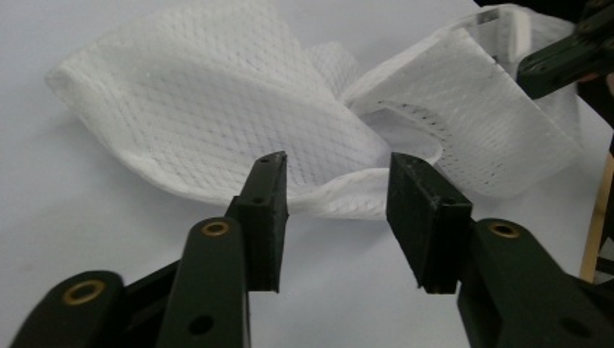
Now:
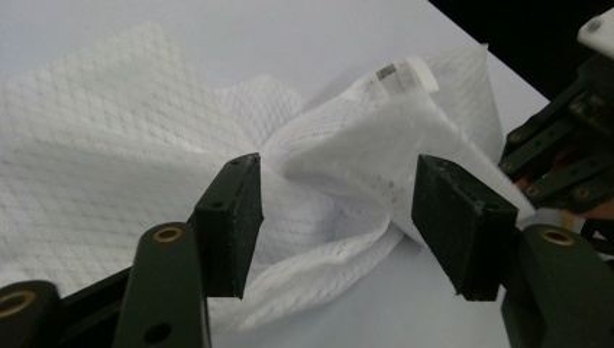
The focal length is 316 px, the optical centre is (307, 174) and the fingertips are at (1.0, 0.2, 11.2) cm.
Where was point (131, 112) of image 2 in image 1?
[235, 53]
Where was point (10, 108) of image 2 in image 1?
[157, 31]
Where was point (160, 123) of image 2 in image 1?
[256, 66]
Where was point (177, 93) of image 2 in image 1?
[272, 44]
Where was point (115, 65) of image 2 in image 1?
[227, 15]
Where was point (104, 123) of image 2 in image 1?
[217, 58]
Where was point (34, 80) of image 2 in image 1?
[170, 16]
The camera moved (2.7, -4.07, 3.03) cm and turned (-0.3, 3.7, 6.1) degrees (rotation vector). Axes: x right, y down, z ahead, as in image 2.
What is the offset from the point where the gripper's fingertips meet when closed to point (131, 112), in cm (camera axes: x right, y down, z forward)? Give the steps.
In image 1: (235, 53)
Lens distortion: small
Corrected for the turn = (235, 53) rotated by (0.3, -3.7, -6.1) degrees = (200, 58)
Disparity in x = 200 − 131 = 69 px
Pixels from centre = 200 − 307 = -107 px
Depth = (focal length × move right − pixels from centre × move ahead) ÷ disparity = (316 × 2.7 − (-107) × 3.03) ÷ 69 = (853.2 − (-324.21)) ÷ 69 = 1177.41 ÷ 69 = 17.1 cm
Right of the camera = (x − centre x) × depth ÷ focal length = (131 − 307) × 17.1 ÷ 316 = -9.5 cm
Down from the camera = (y − centre y) × depth ÷ focal length = (112 − 174) × 17.1 ÷ 316 = -3.4 cm
Offset = (right, down, depth) − fingertips = (-9.5, -3.4, 17.1) − (1.0, 0.2, 11.2) = (-10.5, -3.6, 5.9) cm
Between the fingers? no
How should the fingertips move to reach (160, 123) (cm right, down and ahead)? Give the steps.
In image 1: (256, 66)
Lens distortion: small
Corrected for the turn = (256, 66) rotated by (0.3, -3.7, -6.1) degrees = (223, 70)
Disparity in x = 223 − 160 = 63 px
Pixels from centre = 223 − 307 = -84 px
Depth = (focal length × move right − pixels from centre × move ahead) ÷ disparity = (316 × 2.7 − (-84) × 3.03) ÷ 63 = (853.2 − (-254.52)) ÷ 63 = 1107.72 ÷ 63 = 17.6 cm
Right of the camera = (x − centre x) × depth ÷ focal length = (160 − 307) × 17.6 ÷ 316 = -8.2 cm
Down from the camera = (y − centre y) × depth ÷ focal length = (123 − 174) × 17.6 ÷ 316 = -2.8 cm
Offset = (right, down, depth) − fingertips = (-8.2, -2.8, 17.6) − (1.0, 0.2, 11.2) = (-9.2, -3.0, 6.4) cm
Between the fingers? no
